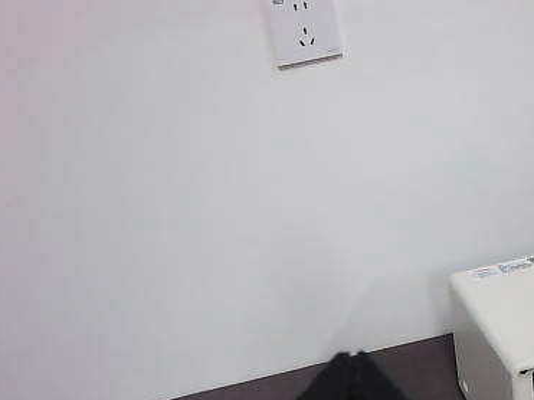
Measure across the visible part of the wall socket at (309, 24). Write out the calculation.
Actual size ≈ 8.6 cm
Opposite edges: (271, 31), (337, 19)
Apparent size = √((337 - 271)² + (31 - 19)²) = 67 px
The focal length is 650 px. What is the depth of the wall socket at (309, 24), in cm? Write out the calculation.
Distance from the camera = focal length · actual size / apparent size = 650 · 8.6 / 67 = 83.4 cm
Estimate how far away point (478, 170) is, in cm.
95.5
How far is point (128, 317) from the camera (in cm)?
95.0
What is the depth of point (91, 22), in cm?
79.0
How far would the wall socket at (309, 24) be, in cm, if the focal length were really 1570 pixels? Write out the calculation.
Distance from the camera = focal length · actual size / apparent size = 1570 · 8.6 / 67 = 201.5 cm
